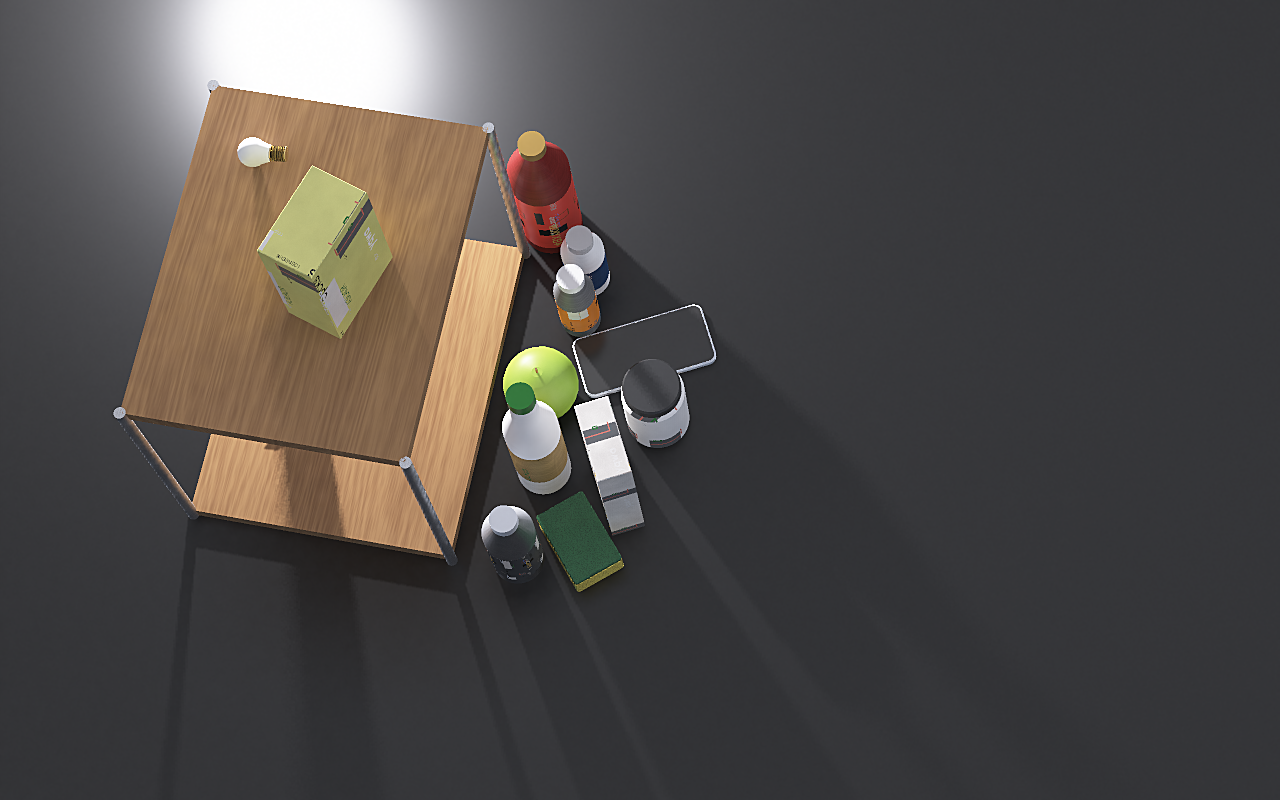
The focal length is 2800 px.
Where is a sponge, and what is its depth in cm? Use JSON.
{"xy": [580, 541], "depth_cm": 303.0}
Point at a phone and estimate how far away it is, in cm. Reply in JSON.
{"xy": [642, 342], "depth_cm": 313.3}
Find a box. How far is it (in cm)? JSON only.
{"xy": [325, 251], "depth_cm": 267.4}
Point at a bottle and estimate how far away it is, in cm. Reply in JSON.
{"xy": [576, 301], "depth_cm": 306.3}
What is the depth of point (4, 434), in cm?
316.3
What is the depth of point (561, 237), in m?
3.154
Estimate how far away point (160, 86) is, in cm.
330.2
